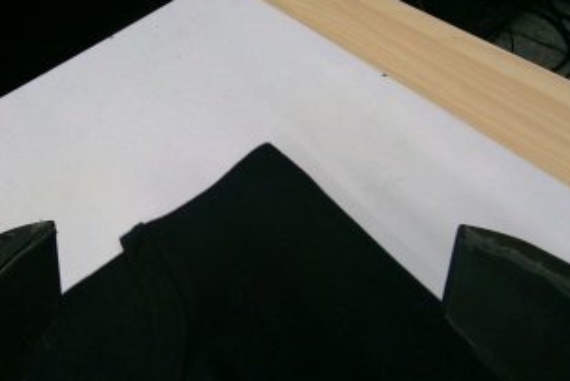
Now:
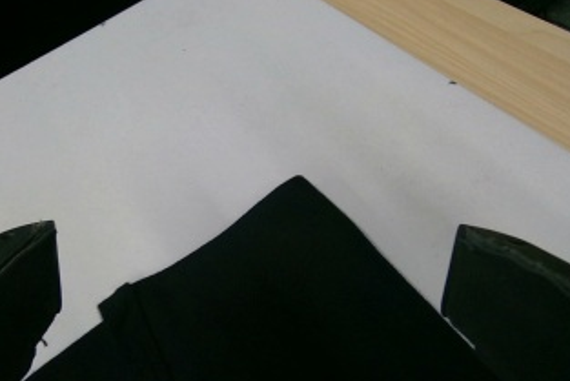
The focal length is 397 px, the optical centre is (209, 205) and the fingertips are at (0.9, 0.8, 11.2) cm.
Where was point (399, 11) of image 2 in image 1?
[350, 23]
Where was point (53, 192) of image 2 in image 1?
[77, 165]
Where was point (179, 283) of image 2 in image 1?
[181, 225]
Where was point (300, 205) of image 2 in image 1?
[271, 164]
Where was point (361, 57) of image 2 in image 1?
[317, 58]
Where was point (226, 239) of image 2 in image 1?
[216, 190]
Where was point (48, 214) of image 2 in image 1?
[74, 181]
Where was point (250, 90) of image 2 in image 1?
[231, 84]
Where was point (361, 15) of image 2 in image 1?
[321, 27]
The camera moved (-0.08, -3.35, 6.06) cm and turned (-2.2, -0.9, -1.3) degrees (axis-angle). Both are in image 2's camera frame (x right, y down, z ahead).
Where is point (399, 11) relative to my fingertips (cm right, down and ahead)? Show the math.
In image 1: (350, 23)
Lens distortion: small
Without the rotation = (350, 23) rotated by (2.2, 0.9, 1.3) degrees = (364, 6)
Shift in x = 364 − 399 = -35 px
Pixels from centre = 364 − 209 = 155 px
Depth = (focal length × move right − pixels from centre × move ahead) / shift = (397 × (-0.08) − 155 × 6.06) / (-35) = (-31.76 − 939.3) / (-35) = -971.06 / (-35) = 27.7 cm
Right of the camera ≈ 13.4 cm
Down from the camera ≈ -13.7 cm
From the fingertips = (right, down, depth) − fingertips = (13.4, -13.7, 27.7) − (0.9, 0.8, 11.2) = (12.5, -14.5, 16.5) cm
Between the fingers? no
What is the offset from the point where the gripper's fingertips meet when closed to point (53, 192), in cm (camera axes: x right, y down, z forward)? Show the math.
In image 1: (77, 165)
Lens distortion: small
Without the rotation = (77, 165) rotated by (2.2, 0.9, 1.3) degrees = (84, 147)
Shift in y = 147 − 192 = -45 px
Pixels from centre = 147 − 205 = -58 px
Depth = (focal length × move down − pixels from centre × move ahead) / shift = (397 × (-3.35) − (-58) × 6.06) / (-45) = (-1329.95 − (-351.48)) / (-45) = -978.47 / (-45) = 21.7 cm
Right of the camera = (x − centre x) × depth / focal length = (53 − 209) × 21.7 / 397 = -8.5 cm
Down from the camera = (y − centre y) × depth / focal length = (192 − 205) × 21.7 / 397 = -0.7 cm
From the fingertips = (right, down, depth) − fingertips = (-8.5, -0.7, 21.7) − (0.9, 0.8, 11.2) = (-9.4, -1.5, 10.5) cm
Between the fingers? no
